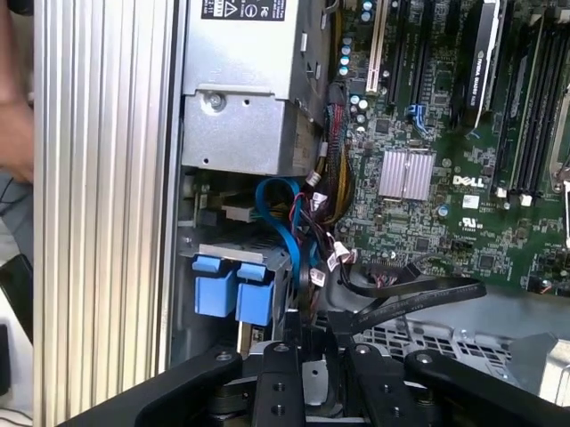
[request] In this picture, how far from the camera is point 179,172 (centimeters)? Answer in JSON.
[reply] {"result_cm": 22.0}
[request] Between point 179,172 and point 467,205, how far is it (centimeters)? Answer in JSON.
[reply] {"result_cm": 25.1}
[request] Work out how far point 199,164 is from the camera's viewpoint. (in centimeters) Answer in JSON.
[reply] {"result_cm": 21.5}
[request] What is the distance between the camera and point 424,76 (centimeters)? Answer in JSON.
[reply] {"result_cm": 30.8}
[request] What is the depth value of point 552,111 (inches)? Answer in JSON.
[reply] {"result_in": 11.3}
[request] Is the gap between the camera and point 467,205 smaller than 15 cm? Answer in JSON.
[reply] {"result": false}
